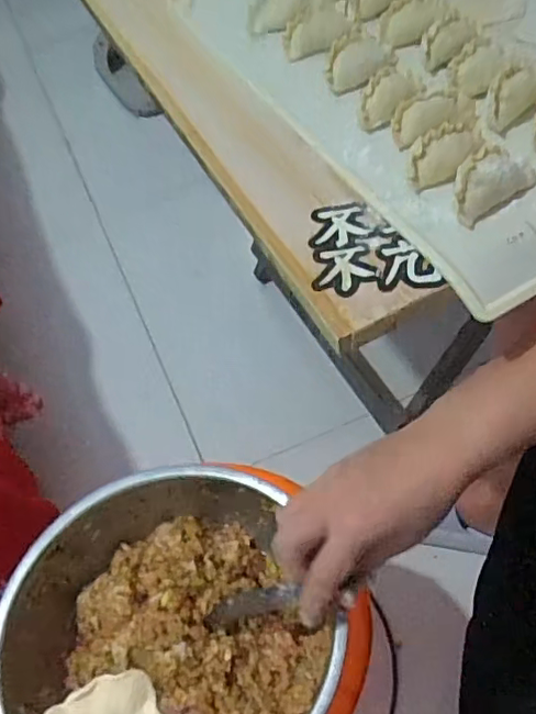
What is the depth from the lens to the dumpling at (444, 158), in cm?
39.1
